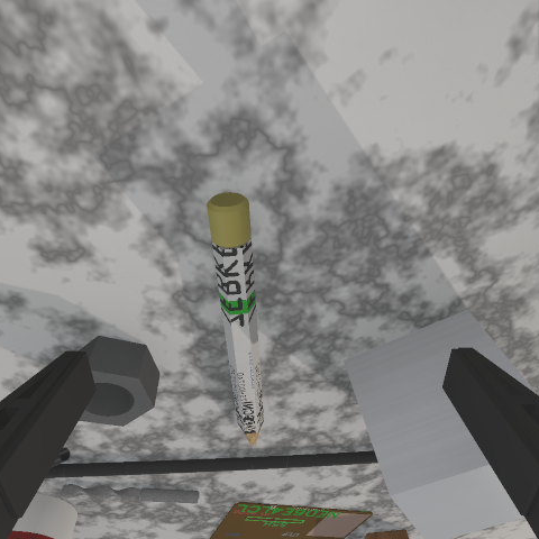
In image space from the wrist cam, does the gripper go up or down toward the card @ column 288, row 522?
down

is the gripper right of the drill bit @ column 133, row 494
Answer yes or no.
yes

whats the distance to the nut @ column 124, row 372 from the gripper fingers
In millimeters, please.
46 millimeters

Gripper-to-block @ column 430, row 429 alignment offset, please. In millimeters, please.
right by 46 millimeters and down by 23 millimeters

